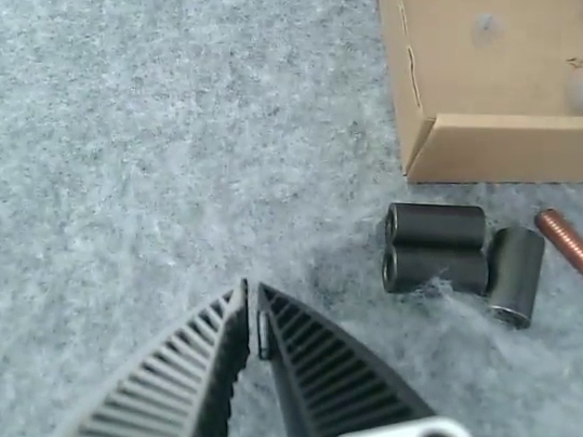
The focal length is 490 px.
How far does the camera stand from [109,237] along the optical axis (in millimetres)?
189

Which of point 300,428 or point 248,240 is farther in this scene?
point 248,240

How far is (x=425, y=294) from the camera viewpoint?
6.97 inches

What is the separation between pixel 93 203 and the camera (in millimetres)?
195

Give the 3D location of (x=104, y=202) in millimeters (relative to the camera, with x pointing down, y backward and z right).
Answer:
(-6, -195, -74)

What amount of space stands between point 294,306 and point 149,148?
11.5 centimetres

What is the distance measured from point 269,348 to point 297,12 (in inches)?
6.82

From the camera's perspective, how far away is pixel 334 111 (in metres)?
0.211

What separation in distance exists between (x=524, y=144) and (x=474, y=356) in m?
0.079

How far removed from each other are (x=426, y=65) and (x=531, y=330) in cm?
12.5

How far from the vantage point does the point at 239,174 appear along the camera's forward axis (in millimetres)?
199

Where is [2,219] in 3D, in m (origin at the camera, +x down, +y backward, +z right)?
(0.000, -0.193, -0.112)

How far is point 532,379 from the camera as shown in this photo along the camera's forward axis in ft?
0.551

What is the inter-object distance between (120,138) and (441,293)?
0.469 feet

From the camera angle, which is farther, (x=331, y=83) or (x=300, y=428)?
(x=331, y=83)

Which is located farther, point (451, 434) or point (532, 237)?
point (532, 237)

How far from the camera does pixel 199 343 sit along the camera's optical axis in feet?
0.333

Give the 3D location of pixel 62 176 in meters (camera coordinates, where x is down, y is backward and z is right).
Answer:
(-0.017, -0.200, -0.092)

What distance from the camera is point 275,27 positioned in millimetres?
228

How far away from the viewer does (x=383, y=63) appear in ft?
0.721

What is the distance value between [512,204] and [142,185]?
150 mm
